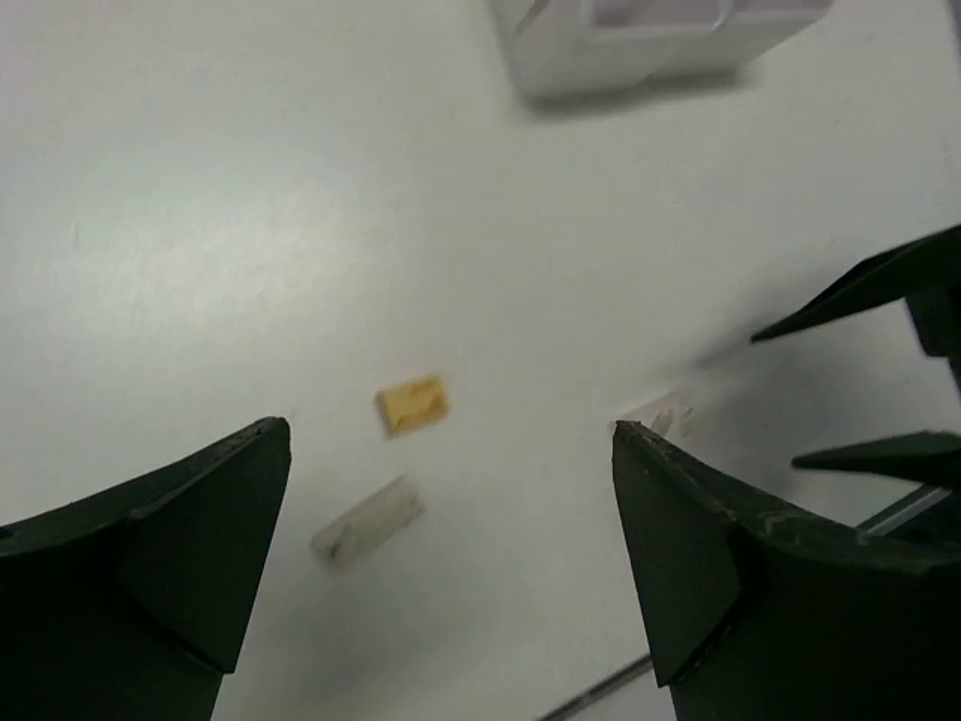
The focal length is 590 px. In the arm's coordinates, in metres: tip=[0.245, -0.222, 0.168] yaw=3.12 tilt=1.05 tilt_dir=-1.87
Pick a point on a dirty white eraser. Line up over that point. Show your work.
Dirty white eraser: at (392, 509)
Going straight down, the gripper lands at: (324, 429)
Offset right in the picture ≈ 0.033 m
Offset up in the picture ≈ -0.040 m
Picture right, in the arm's axes = (cos(yaw), sin(yaw)) = (cos(3.12), sin(3.12)) = (-1.000, 0.022)
Picture up, in the arm's axes = (-sin(yaw), cos(yaw)) = (-0.022, -1.000)
Move = offset right × picture right + offset up × picture up = 0.033 × (-1.000, 0.022) + (-0.040) × (-0.022, -1.000) = (-0.032, 0.041) m
New position = tip + move = (0.245, -0.222) + (-0.032, 0.041) = (0.213, -0.181) m
Distance to move = √((-0.032)² + 0.041²) = 0.052 m
Lined up before moving (within 0.02 m)? 0.052 ≥ 0.02, so no
